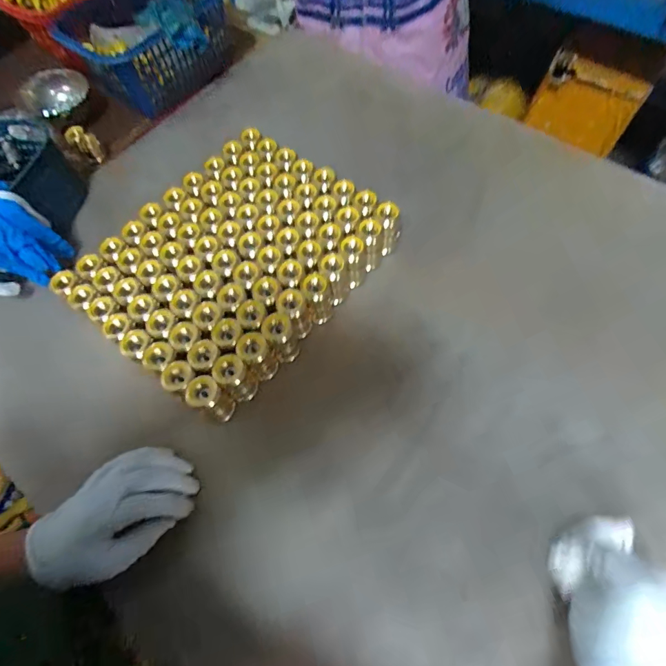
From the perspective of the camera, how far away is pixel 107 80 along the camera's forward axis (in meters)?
0.628

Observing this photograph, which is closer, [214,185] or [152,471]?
[152,471]

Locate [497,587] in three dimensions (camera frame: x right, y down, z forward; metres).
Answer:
(0.143, 0.222, 0.342)

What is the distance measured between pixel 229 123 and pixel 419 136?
1.295 feet

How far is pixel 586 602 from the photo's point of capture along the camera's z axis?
292 mm

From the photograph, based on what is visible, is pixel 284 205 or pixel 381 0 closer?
pixel 284 205

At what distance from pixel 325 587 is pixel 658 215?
1.773 ft

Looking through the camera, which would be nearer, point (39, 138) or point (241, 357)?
point (241, 357)

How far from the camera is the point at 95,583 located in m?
0.339

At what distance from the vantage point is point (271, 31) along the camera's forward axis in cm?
77.9

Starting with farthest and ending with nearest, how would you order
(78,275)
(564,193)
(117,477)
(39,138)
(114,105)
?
(114,105)
(39,138)
(564,193)
(78,275)
(117,477)

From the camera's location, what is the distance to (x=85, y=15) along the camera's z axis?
0.589m

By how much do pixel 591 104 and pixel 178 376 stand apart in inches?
44.84

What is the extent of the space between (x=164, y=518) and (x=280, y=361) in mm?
188

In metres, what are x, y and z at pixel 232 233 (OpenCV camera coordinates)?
(-0.121, -0.120, 0.473)

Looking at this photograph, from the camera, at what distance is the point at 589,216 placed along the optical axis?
49.0 cm

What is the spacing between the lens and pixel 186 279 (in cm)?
44.7

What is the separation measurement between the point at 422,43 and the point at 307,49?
25.6 centimetres

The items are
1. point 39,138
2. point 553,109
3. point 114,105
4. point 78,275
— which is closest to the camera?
point 78,275

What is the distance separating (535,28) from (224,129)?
0.907 m

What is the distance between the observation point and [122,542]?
0.348m

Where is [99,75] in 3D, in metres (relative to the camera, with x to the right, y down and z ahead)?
(-0.371, -0.409, 0.625)

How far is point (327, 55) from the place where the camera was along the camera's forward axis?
0.772 meters
